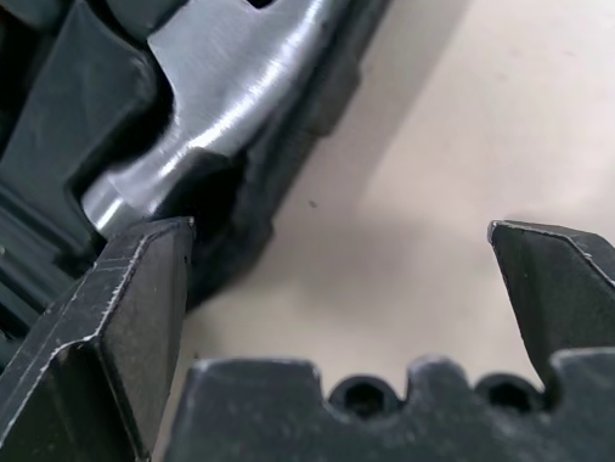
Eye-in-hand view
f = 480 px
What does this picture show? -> A close view from a gripper with dark, worn fingers over a pale surface, with a black object that has a shiny silver metal part at the upper left.
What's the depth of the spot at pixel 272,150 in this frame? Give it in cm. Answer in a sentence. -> The distance from the camera to the spot at pixel 272,150 is 11.0 centimeters.
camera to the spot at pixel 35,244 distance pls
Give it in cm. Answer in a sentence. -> Looking through the camera, the spot at pixel 35,244 is about 11.5 centimeters away.
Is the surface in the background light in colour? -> Yes, it's pale.
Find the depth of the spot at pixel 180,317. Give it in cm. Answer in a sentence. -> The spot at pixel 180,317 is at a depth of 9.2 centimeters.
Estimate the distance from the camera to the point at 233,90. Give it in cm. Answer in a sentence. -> The distance between the lens and the point at 233,90 is 10.4 centimeters.
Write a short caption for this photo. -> Dark gripper fingers beside a black and silver object on a pale surface.
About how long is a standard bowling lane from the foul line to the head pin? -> About 60 feet (18 metres)
